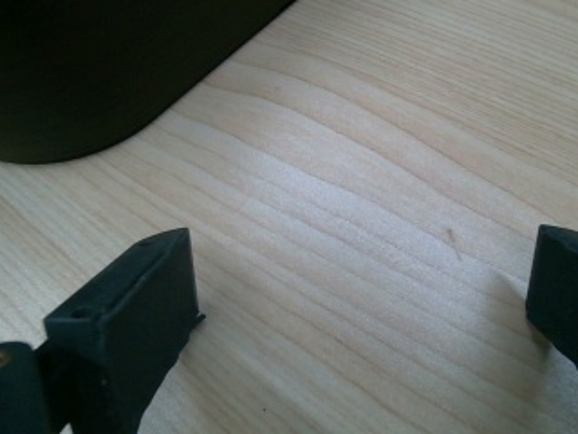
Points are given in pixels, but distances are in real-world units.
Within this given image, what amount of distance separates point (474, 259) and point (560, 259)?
0.031 metres

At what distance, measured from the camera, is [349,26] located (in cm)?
15.1

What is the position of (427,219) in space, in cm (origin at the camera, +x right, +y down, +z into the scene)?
(3.9, 0.1, 10.9)

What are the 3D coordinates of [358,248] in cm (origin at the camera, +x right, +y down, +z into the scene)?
(1.9, 0.9, 10.6)

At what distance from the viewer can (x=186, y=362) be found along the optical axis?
0.096 metres

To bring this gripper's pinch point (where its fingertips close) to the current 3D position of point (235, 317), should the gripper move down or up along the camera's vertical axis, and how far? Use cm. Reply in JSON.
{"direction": "down", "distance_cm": 1.9}

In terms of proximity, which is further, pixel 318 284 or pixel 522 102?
pixel 522 102

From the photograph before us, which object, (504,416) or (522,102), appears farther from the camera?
(522,102)

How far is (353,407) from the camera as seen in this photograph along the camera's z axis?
88mm

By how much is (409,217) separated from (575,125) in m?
0.068

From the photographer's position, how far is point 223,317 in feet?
0.331

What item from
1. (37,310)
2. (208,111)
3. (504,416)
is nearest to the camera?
(504,416)

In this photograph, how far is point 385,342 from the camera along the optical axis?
94 millimetres

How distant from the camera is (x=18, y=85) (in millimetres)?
103

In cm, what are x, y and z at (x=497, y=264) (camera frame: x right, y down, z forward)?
(5.6, 1.3, 10.0)

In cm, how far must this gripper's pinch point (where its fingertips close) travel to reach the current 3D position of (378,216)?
0.9

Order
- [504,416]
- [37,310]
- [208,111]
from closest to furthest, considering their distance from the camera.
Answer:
[504,416], [37,310], [208,111]

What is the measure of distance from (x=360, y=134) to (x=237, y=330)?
7.0 centimetres

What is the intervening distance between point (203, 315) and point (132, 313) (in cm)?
4.0

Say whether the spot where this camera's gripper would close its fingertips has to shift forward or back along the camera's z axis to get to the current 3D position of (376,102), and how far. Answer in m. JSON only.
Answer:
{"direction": "forward", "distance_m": 0.020}

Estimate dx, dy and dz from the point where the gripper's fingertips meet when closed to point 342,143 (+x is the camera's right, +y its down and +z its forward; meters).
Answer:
(-0.003, -0.030, 0.013)

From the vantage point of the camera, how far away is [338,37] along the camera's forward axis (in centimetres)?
14.8

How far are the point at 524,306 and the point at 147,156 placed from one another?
0.117 metres

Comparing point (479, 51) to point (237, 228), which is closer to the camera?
point (237, 228)

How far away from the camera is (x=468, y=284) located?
9.9 cm

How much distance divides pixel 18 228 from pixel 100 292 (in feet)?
0.244

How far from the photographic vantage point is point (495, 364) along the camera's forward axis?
89 millimetres
